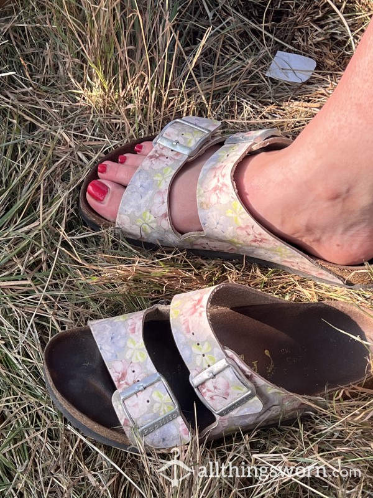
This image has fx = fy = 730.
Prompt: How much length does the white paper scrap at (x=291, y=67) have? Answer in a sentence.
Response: Measured along its longest side, the white paper scrap at (x=291, y=67) is about 4.1 centimetres.

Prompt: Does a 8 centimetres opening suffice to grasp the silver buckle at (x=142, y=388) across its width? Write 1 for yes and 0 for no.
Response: 1

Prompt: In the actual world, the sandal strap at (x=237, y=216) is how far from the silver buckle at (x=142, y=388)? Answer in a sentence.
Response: In the real scene, the sandal strap at (x=237, y=216) and the silver buckle at (x=142, y=388) are separated by 14.2 centimetres, point to point.

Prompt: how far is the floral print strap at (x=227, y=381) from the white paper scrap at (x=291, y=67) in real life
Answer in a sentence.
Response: The Euclidean distance from the white paper scrap at (x=291, y=67) to the floral print strap at (x=227, y=381) measures 32.1 centimetres.

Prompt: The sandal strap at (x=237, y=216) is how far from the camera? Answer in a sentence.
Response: Seen from the camera, the sandal strap at (x=237, y=216) lies at a depth of 53.5 centimetres.

